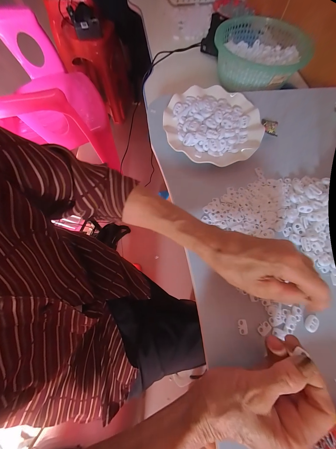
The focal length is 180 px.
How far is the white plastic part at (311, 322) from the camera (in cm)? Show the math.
Opposite edges: (311, 314), (311, 332)
True size ≈ 2.4 cm
Apparent size = 332 - 314 = 18 px
Distance = focal length * true size / apparent size = 180 * 2.4 / 18 = 24.0 cm
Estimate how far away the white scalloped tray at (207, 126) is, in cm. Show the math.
Opposite edges: (163, 127), (264, 127)
True size ≈ 18.5 cm
Apparent size = 264 - 163 = 101 px
Distance = focal length * true size / apparent size = 180 * 18.5 / 101 = 33.0 cm
